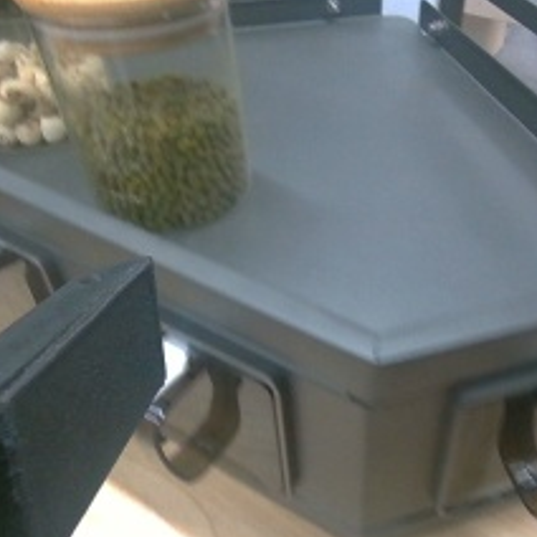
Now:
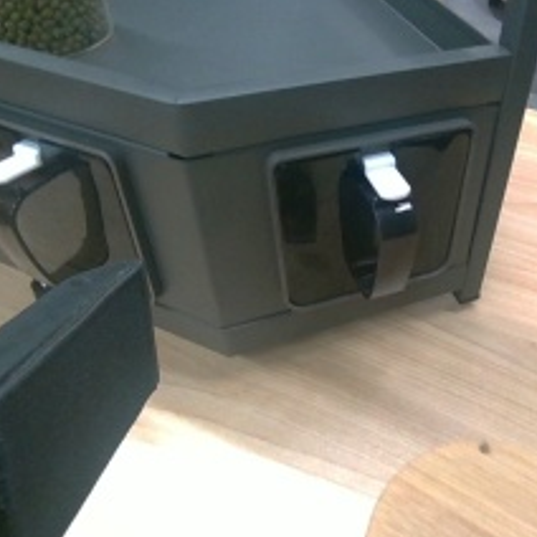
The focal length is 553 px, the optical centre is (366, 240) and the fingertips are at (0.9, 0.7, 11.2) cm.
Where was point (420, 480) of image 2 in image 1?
out of view
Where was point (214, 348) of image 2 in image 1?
out of view
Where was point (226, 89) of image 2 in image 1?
[421, 333]
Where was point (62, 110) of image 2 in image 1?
[219, 317]
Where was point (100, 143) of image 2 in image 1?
[258, 360]
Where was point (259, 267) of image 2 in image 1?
[416, 483]
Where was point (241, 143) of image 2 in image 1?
[429, 384]
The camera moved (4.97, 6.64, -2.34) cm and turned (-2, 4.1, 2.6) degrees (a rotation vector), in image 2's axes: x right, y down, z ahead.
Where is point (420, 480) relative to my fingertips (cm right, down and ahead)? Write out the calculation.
Match in image 1: out of view, so can't triangulate
Depth ≈ 14.8 cm
Right of the camera = (x - centre x) * depth / focal length = (420 - 366) * 14.8 / 553 = 1.4 cm
Down from the camera = (y - centre y) * depth / focal length = (480 - 240) * 14.8 / 553 = 6.4 cm
Offset = (right, down, depth) - fingertips = (1.4, 6.4, 14.8) - (0.9, 0.7, 11.2) = (0.5, 5.7, 3.6) cm
Between the fingers? no
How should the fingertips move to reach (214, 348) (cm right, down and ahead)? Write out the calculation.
Match in image 1: out of view, so can't triangulate
Depth ≈ 24.9 cm
Right of the camera = (x - centre x) * depth / focal length = (214 - 366) * 24.9 / 553 = -6.8 cm
Down from the camera = (y - centre y) * depth / focal length = (348 - 240) * 24.9 / 553 = 4.9 cm
Offset = (right, down, depth) - fingertips = (-6.8, 4.9, 24.9) - (0.9, 0.7, 11.2) = (-7.7, 4.2, 13.7) cm
Between the fingers? no
